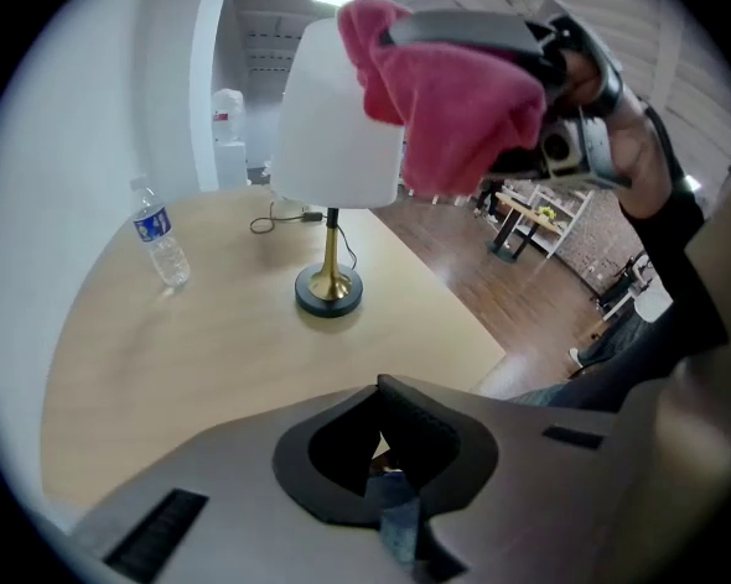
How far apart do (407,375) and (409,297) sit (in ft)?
0.569

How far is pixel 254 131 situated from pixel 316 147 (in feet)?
15.960

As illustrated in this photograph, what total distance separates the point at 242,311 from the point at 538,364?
2033 mm

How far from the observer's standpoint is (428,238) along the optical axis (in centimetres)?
231.6

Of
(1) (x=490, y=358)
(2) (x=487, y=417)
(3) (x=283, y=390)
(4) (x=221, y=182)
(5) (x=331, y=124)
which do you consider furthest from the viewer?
(4) (x=221, y=182)

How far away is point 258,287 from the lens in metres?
0.346

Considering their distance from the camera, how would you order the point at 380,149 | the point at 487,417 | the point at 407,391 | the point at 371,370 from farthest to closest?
the point at 371,370 > the point at 380,149 > the point at 407,391 > the point at 487,417

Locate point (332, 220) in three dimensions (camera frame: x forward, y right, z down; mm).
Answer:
(252, -47, -101)

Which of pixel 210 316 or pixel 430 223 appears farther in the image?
pixel 430 223

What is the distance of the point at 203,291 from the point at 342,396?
15.23 inches

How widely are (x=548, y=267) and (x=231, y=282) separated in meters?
4.306

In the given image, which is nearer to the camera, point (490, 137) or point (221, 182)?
point (490, 137)

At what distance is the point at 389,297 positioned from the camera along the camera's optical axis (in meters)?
0.388

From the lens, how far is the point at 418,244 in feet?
7.075

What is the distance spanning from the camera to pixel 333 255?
0.297 meters

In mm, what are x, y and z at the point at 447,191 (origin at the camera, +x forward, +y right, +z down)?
(84, 42, -52)

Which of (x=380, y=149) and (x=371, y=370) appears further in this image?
(x=371, y=370)

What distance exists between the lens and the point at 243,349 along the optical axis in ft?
0.850

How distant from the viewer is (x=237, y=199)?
0.599m

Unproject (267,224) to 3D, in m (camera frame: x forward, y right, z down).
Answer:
(0.504, -0.295, -0.199)

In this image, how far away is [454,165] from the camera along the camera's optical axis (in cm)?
6.8

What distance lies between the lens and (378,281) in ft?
1.362

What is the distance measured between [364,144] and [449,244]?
2.502m
